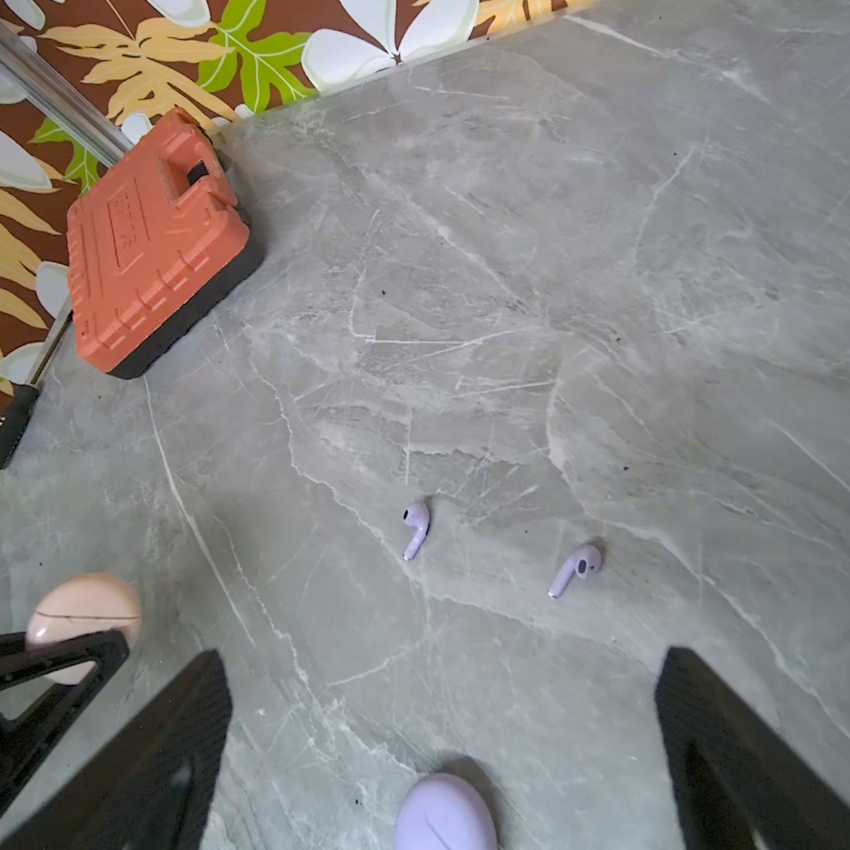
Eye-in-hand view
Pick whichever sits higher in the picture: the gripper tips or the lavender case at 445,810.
The gripper tips

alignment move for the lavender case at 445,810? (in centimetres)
0.5 cm right, 17.8 cm down

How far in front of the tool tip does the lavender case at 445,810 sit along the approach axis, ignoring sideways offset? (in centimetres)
Around 6.8 cm

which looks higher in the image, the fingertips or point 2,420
Point 2,420

